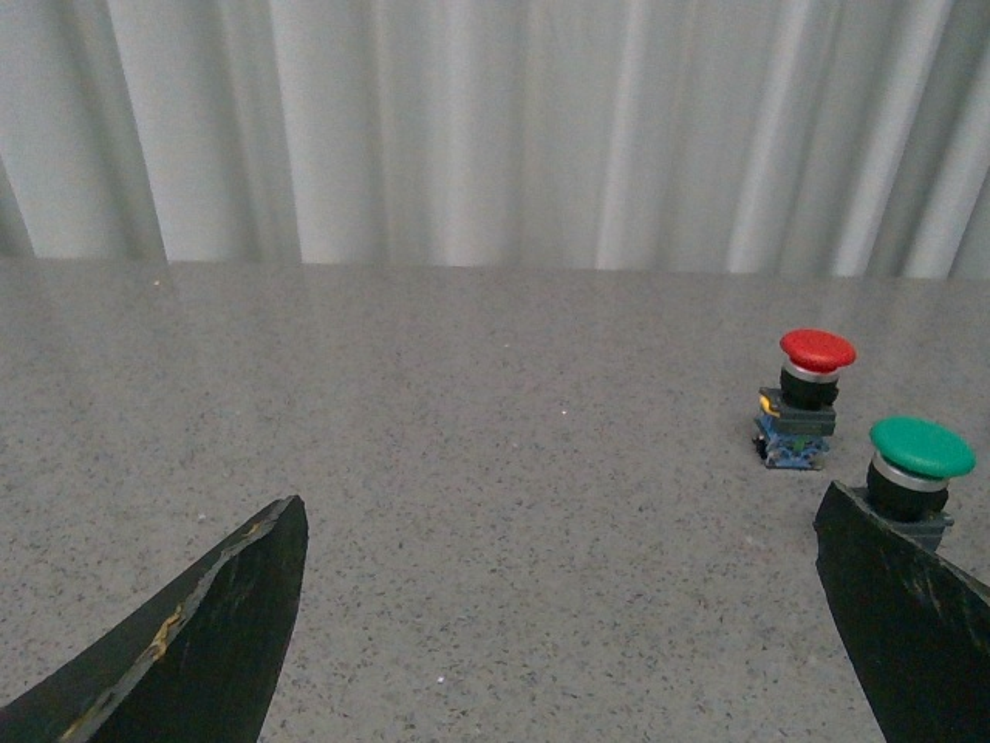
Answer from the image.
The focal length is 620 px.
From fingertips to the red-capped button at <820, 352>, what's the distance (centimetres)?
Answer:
27.6
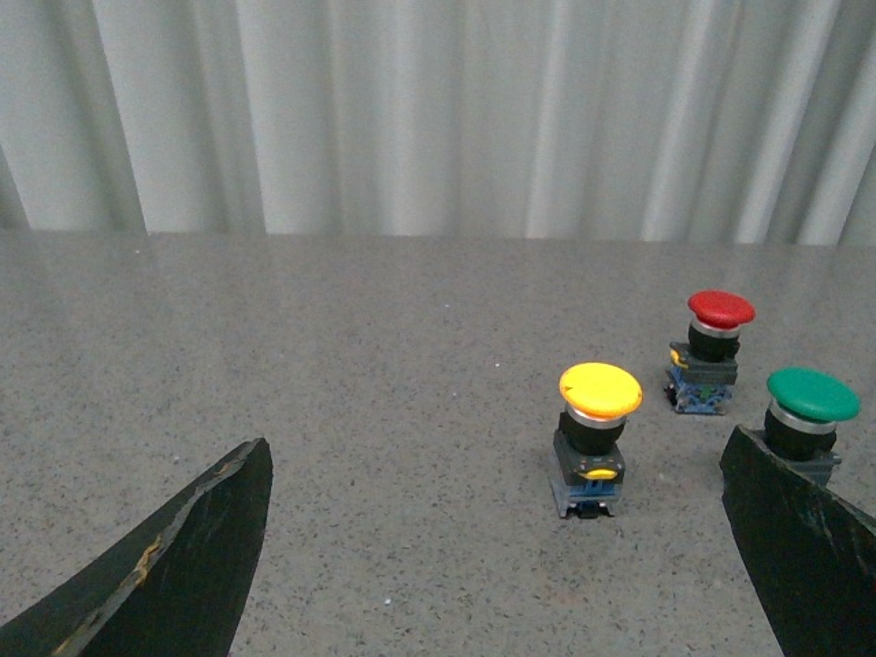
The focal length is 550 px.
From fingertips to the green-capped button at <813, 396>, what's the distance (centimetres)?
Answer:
22.0
